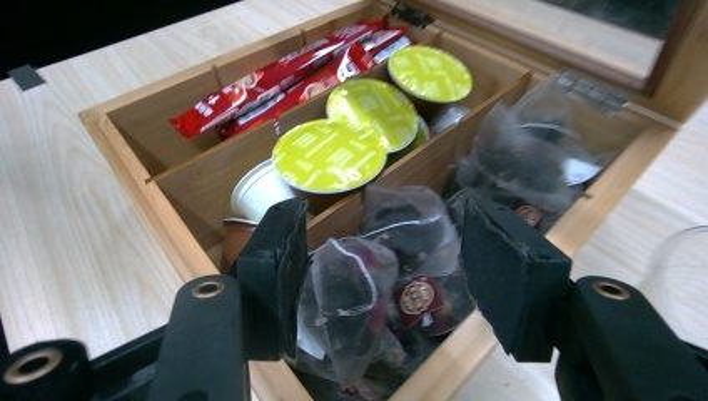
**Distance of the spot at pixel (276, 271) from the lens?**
2.7 inches

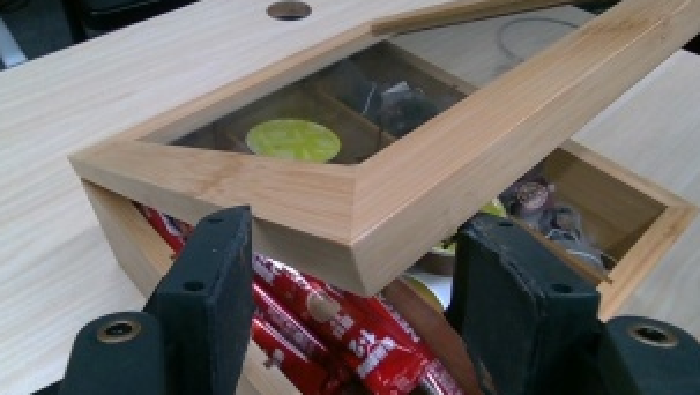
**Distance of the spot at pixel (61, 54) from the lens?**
18.8 inches

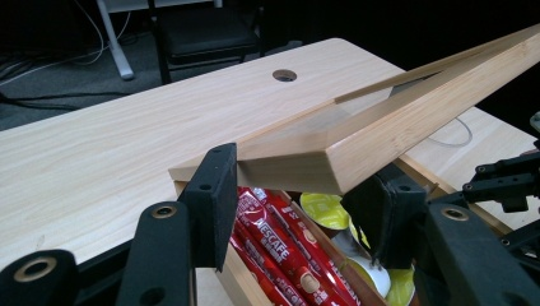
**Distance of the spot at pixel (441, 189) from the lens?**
11.0 inches

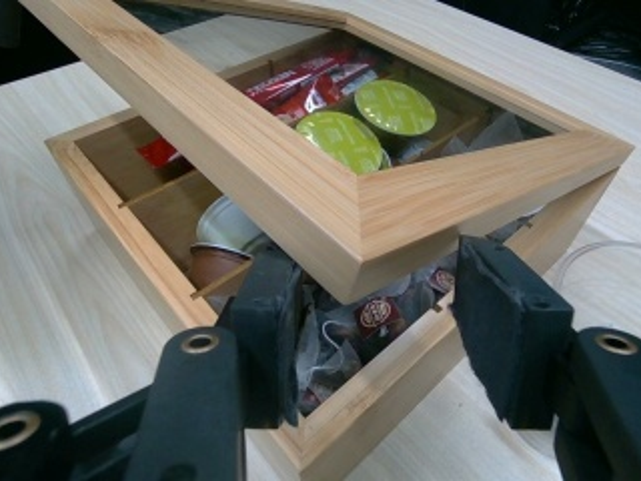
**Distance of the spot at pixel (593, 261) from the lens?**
6.8 inches

